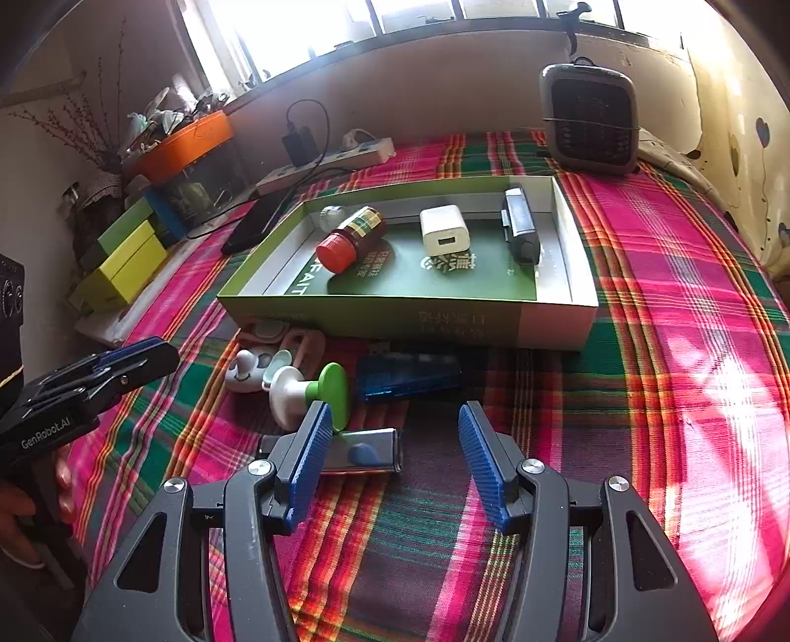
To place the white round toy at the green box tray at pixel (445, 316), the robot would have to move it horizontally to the right in the image.
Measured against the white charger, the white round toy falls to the left in the image.
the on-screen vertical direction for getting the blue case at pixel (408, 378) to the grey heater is up
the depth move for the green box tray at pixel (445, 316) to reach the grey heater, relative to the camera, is farther
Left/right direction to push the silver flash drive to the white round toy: left.
